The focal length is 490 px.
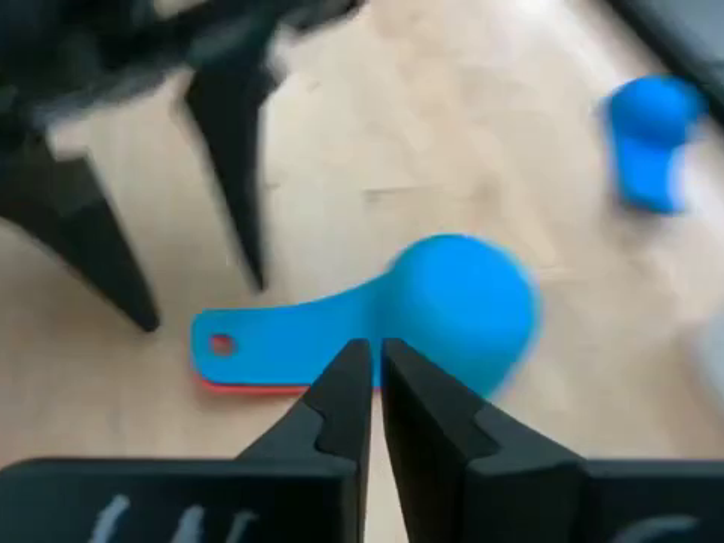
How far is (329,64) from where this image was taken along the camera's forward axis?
0.985ft

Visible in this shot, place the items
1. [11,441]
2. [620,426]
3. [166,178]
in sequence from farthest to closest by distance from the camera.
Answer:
[166,178] > [620,426] > [11,441]

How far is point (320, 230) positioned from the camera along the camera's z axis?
22.7 centimetres

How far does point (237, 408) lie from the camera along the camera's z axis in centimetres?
17.4

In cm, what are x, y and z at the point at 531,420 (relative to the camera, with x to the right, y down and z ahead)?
(6.6, 5.8, 19.7)

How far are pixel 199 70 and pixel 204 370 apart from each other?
0.327 ft

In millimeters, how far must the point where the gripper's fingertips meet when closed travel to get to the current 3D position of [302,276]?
107

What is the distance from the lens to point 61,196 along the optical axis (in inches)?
6.07

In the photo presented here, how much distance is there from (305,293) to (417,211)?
2.97 inches

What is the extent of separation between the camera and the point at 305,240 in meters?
0.222

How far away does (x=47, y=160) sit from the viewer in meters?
0.157

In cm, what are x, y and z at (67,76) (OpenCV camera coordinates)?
(-8.7, -5.8, 13.7)

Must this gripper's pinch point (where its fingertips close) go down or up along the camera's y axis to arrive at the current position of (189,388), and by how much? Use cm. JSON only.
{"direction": "down", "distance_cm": 2.3}

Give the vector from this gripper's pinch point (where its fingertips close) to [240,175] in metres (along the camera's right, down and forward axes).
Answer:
(-0.041, -0.051, 0.047)

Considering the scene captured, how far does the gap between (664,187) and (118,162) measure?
0.949 ft

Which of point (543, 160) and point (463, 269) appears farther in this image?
point (543, 160)

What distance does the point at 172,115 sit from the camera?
249 mm

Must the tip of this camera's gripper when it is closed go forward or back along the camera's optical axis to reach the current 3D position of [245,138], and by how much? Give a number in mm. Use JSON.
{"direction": "forward", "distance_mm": 42}

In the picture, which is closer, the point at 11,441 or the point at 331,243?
the point at 11,441

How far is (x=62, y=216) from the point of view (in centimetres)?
15.1

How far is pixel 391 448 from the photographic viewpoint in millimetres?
94

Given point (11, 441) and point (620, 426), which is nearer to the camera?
point (11, 441)

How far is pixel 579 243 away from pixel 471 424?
215 millimetres

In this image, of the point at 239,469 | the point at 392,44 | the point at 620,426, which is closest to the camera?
the point at 239,469

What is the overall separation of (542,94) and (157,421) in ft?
0.979

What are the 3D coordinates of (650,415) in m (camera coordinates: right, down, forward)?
(0.118, 0.059, 0.209)

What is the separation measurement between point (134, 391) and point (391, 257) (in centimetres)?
12.2
